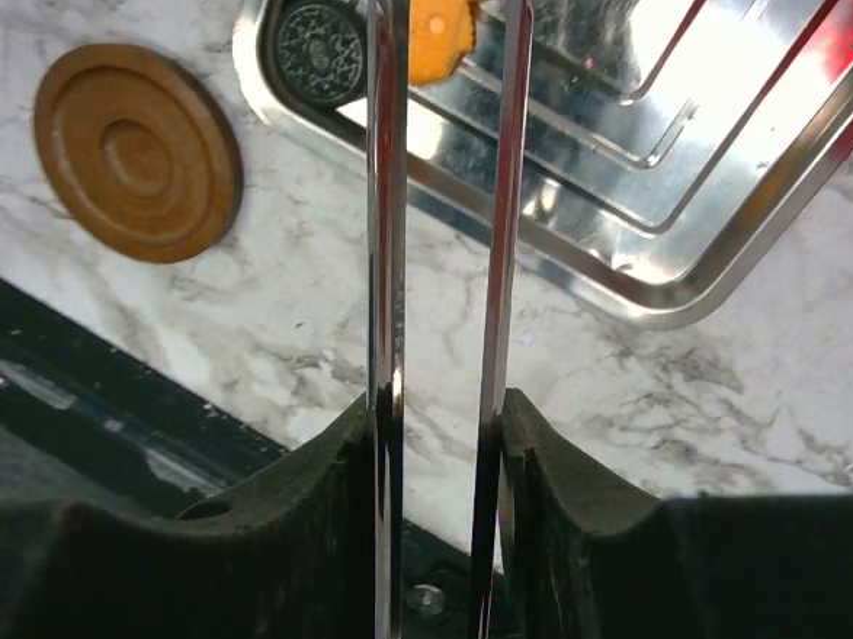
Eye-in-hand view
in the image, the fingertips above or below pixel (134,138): below
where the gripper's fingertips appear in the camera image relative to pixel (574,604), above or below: above
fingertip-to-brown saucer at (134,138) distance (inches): 9.6
